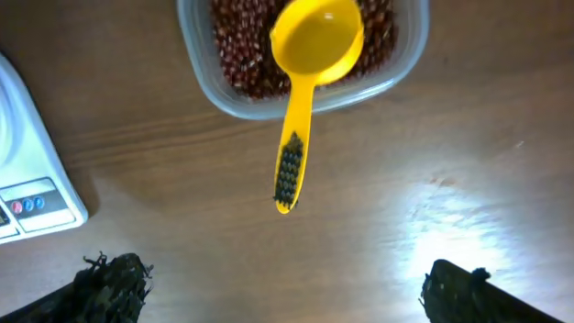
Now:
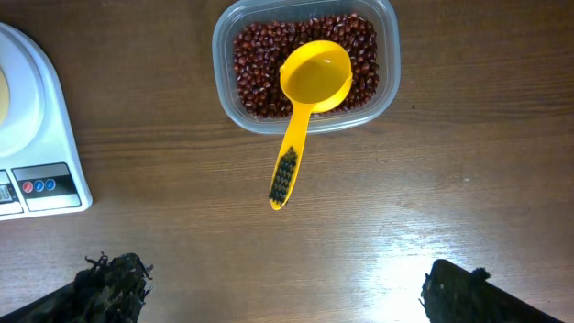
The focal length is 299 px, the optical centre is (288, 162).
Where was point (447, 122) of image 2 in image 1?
[489, 75]
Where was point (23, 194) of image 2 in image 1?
[14, 216]
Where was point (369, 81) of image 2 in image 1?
[385, 35]
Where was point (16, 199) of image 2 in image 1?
[9, 221]
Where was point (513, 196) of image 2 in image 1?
out of view
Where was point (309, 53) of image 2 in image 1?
[304, 9]
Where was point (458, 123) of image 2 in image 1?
[505, 75]
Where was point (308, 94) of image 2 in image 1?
[309, 63]
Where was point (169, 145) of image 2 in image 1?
[159, 144]
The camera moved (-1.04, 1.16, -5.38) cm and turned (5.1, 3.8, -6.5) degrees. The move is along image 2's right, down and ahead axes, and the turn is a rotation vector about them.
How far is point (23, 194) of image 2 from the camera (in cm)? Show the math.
Same point in image 1: (14, 216)
Lens distortion: small
Corrected for the turn = (14, 216) rotated by (-5.1, -3.8, 6.5) degrees = (-36, 213)
Parallax in x = -36 - 23 = -59 px
Pixels from centre = -36 - 288 = -324 px
Depth = (focal length · move right - pixels from centre · move ahead) / parallax = (299 · (-1.04) - (-324) · (-5.38)) / (-59) = (-310.96 - 1743.12) / (-59) = -2054.08 / (-59) = 34.8 cm
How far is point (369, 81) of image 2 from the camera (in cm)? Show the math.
Same point in image 1: (385, 35)
Lens distortion: small
Corrected for the turn = (385, 35) rotated by (-5.1, -3.8, 6.5) degrees = (372, 77)
Parallax in y = 77 - 81 = -4 px, too small to triangulate
Depth by eye ≈ 28.4 cm
